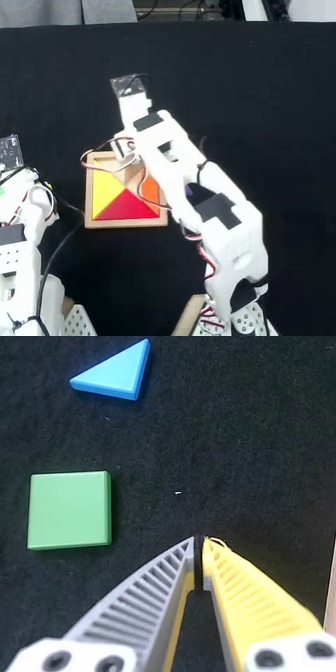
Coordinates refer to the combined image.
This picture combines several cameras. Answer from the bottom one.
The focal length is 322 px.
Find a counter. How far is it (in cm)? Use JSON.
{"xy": [265, 417], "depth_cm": 17.7}
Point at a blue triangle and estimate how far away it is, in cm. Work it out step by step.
Location: (117, 373)
Opposite edges: (108, 358), (129, 400)
Size in the image = √((129 − 108)² + (400 − 358)²) = 47 px
Real size ≈ 2.5 cm
Depth = focal length × real size / size in the image = 322 × 2.5 / 47 = 17.1 cm
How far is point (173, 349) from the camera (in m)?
0.184
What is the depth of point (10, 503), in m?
0.159
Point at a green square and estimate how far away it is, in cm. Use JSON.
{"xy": [70, 510], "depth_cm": 15.1}
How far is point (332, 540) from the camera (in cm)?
16.3
